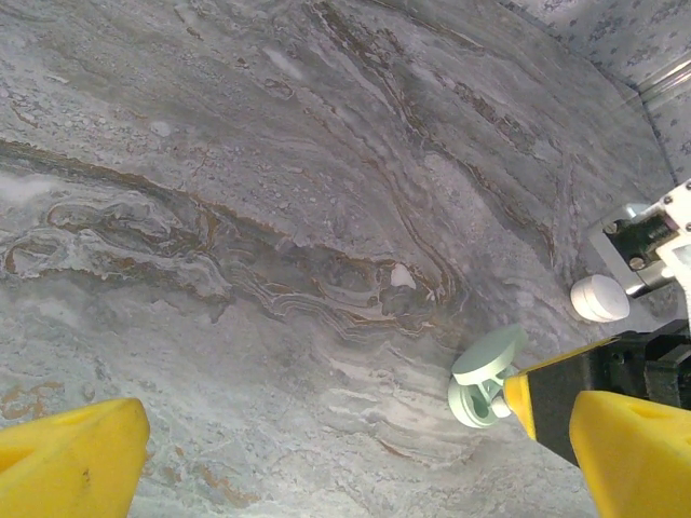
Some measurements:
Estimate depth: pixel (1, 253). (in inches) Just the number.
7.2
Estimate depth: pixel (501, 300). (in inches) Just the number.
13.7
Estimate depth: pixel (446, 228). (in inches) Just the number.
13.5
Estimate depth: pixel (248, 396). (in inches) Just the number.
8.6
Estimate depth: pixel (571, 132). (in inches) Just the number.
21.0
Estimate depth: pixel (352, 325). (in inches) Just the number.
10.4
